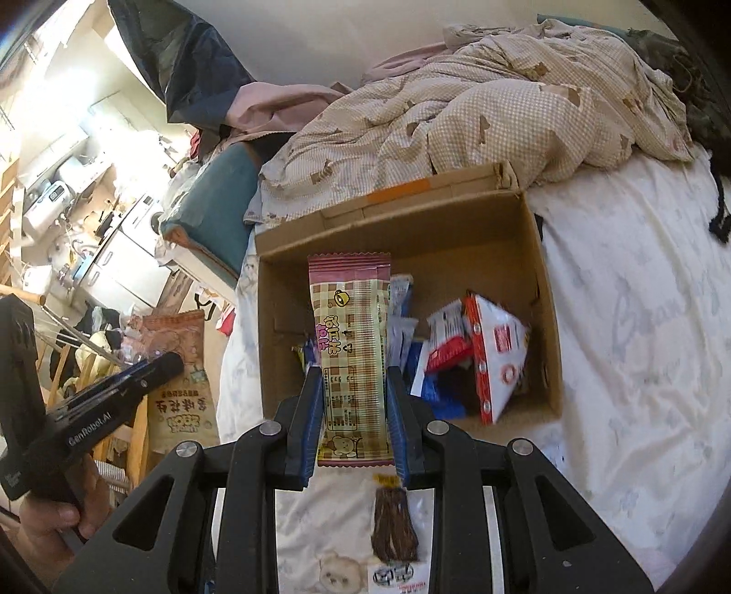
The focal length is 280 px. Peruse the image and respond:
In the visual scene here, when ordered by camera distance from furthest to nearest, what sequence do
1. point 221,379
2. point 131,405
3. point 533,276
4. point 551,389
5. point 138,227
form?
point 138,227 → point 221,379 → point 533,276 → point 551,389 → point 131,405

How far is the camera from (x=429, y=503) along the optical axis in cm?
22.2

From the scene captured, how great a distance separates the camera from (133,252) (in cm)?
201.4

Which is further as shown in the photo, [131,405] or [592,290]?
[592,290]

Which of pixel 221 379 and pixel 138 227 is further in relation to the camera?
pixel 138 227

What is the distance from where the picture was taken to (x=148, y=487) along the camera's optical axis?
4.5 centimetres

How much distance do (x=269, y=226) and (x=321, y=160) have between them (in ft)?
0.67

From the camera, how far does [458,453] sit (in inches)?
2.57

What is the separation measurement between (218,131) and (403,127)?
650mm

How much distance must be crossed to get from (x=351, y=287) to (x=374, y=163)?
20.48 inches

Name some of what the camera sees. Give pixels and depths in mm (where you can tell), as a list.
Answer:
- dark jerky packet (395, 530): 211 mm
- white bear-print sheet (640, 320)
- box (544, 283): 176 mm

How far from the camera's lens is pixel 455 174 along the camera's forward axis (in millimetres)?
348

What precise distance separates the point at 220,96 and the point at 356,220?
2.574 feet

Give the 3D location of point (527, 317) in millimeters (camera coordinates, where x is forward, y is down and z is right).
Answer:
(253, 14, 180)

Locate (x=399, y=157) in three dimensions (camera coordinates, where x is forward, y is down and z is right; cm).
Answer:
(47.9, -27.7, 8.5)

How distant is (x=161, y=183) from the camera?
2.34 m

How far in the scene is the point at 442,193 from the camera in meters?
0.36

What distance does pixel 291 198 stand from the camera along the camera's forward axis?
0.67 metres
